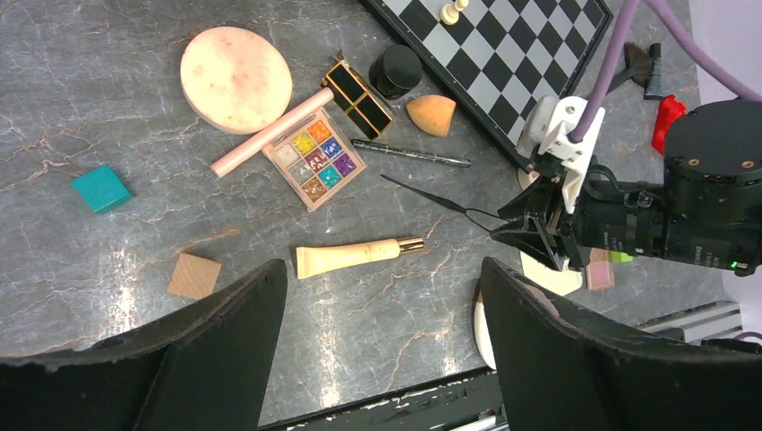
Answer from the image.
Prompt: Estimate how much forward motion is left before the fingertips come level with the pink-brown blush palette. Give it in cm. Roughly is fine.
Response: 19cm

Prompt: Is the pink-brown blush palette sitting left or right of the fingertips?
Response: left

Prompt: What's the sideways correction so the jaws line up with the green cube at [99, 186], in cm? Roughly is fine.
Response: left 20cm

Prompt: The distance from the gripper fingertips to the cream tube at [318, 259] is what, in cm? Roughly is fine.
Response: 20cm

Prompt: find the forward offset of the green cube at [99, 186] from the fingertips along the gripper's axis
Give it in cm. Roughly is fine.
Response: 11cm

